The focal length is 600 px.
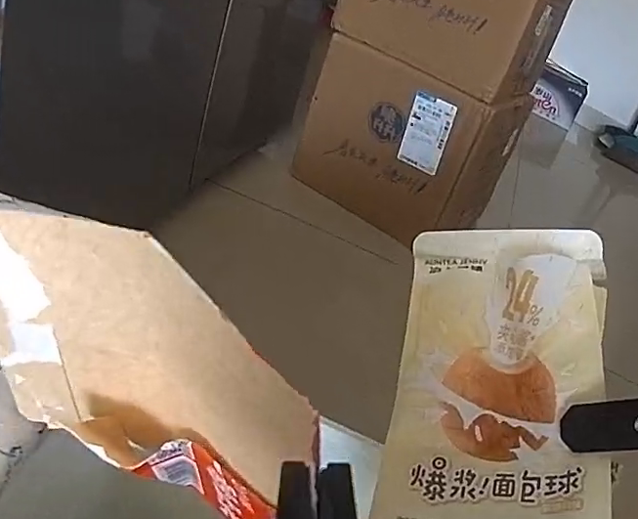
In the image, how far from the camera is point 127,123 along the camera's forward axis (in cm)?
61.4

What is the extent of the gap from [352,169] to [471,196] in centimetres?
22.0

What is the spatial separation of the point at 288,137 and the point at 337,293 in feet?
1.348

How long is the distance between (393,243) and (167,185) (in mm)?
426

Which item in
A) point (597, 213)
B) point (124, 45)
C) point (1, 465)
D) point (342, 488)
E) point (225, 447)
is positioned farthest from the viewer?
point (597, 213)

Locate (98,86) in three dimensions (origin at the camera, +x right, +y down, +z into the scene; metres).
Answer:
(-0.209, -0.170, 0.533)

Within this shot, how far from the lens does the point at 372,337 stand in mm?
872

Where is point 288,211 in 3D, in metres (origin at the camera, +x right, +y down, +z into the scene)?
(-0.052, -0.083, 1.041)

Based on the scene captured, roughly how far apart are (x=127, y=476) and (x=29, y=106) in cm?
31.0

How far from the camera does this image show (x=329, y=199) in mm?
1091

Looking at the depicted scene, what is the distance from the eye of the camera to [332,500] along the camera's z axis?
101 millimetres

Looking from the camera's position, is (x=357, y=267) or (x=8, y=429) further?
(x=357, y=267)

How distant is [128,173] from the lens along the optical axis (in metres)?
0.663

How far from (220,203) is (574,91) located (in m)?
1.662

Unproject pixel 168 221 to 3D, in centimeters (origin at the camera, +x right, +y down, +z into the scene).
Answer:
(-23.5, -6.3, 92.4)

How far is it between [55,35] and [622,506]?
2.925 feet

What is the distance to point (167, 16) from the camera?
0.589m

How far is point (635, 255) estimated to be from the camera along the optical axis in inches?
55.84

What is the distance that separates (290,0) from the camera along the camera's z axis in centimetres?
88.7

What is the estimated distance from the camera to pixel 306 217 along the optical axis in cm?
104.2

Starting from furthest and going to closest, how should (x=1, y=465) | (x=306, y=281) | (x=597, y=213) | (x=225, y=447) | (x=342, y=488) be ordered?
(x=597, y=213)
(x=306, y=281)
(x=1, y=465)
(x=225, y=447)
(x=342, y=488)

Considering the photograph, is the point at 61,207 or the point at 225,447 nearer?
the point at 225,447
